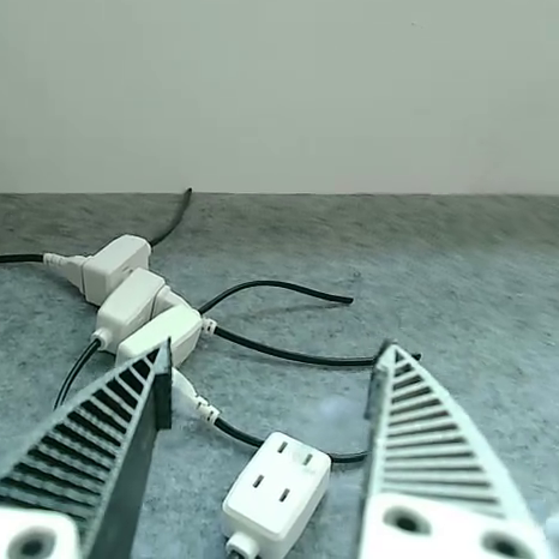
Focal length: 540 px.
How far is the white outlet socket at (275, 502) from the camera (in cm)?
21.5
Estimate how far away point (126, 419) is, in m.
0.102
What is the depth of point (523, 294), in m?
0.406
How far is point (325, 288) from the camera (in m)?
0.384
